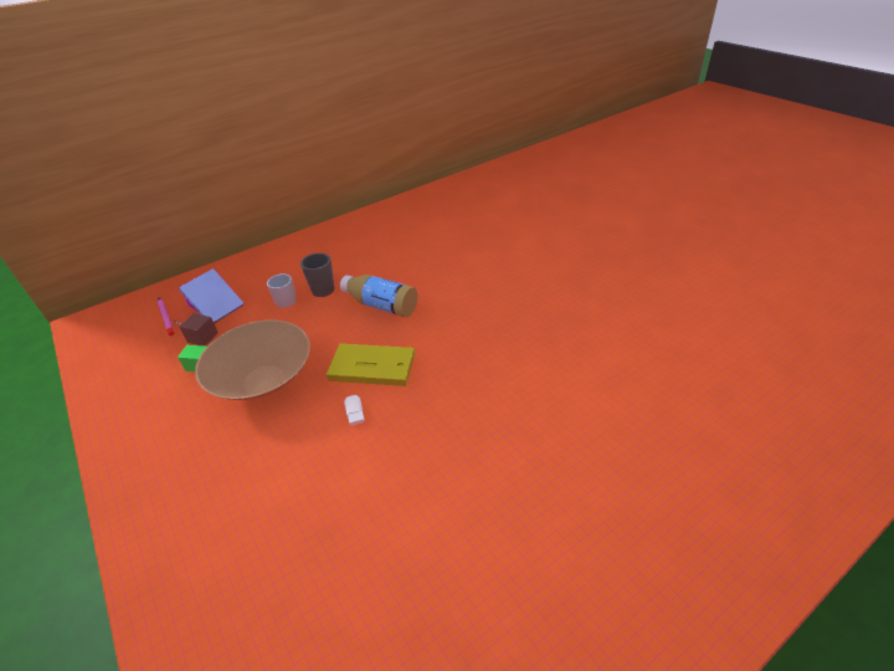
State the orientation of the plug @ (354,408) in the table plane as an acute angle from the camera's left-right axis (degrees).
Approx. 73°
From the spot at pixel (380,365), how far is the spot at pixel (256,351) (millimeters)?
Approx. 203 millimetres
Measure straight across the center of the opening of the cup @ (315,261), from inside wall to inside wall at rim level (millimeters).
Approx. 45 millimetres
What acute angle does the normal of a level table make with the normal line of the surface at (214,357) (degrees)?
Approx. 50°
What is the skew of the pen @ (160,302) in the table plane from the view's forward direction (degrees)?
Approx. 29°
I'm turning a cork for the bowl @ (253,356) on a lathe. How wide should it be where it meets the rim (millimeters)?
Approx. 158 millimetres
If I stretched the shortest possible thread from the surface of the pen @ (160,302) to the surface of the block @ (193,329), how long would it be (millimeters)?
Approx. 35 millimetres
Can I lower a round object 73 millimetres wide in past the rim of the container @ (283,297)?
No
